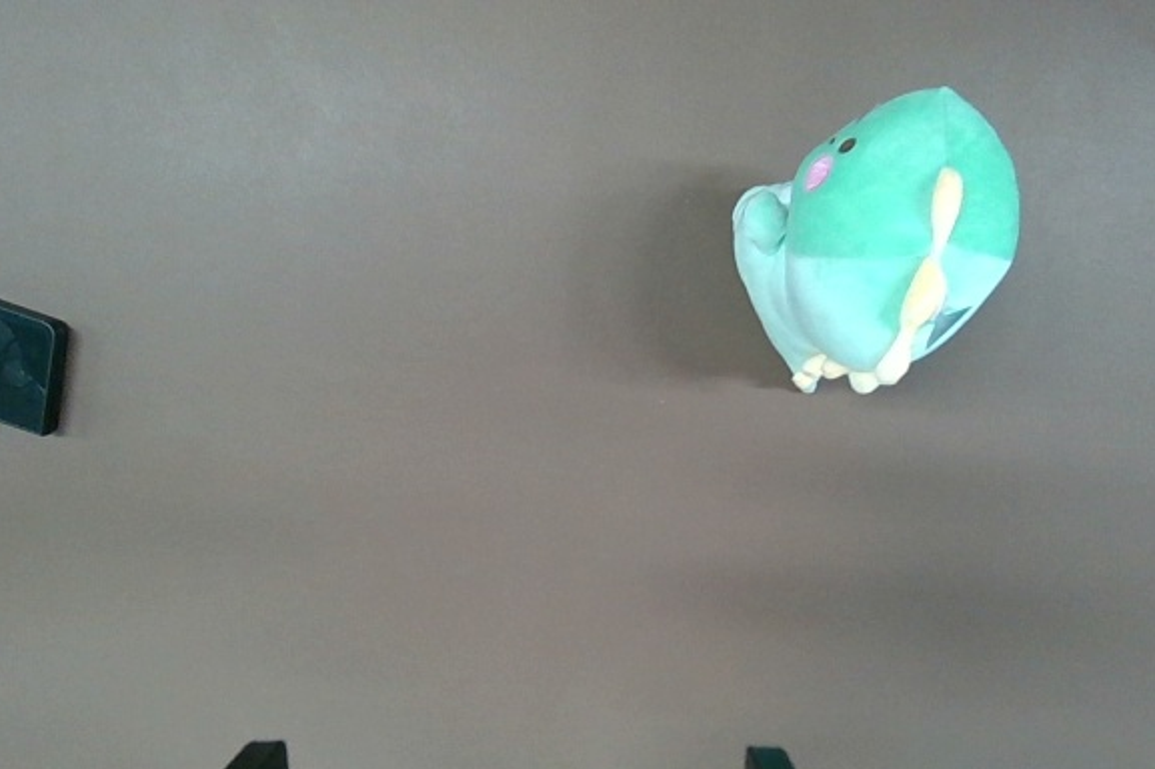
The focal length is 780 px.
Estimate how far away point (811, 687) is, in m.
0.595
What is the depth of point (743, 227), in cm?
44.1
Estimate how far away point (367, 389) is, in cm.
54.8
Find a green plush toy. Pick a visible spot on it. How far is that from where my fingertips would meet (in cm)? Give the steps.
Where the fingertips would meet: pixel (524, 765), depth: about 16.4 cm
Green plush toy: pixel (871, 255), depth: about 34.4 cm
Forward = object depth - fingertip depth = 34.4 - 16.4 = 18.0 cm
Right of the fingertips: about 14.3 cm
Down from the fingertips: about -16.2 cm
Total distance = sqrt(forward^2 + right^2 + down^2) = sqrt(18.0^2 + 14.3^2 + (-16.2)^2) = 28.1 cm
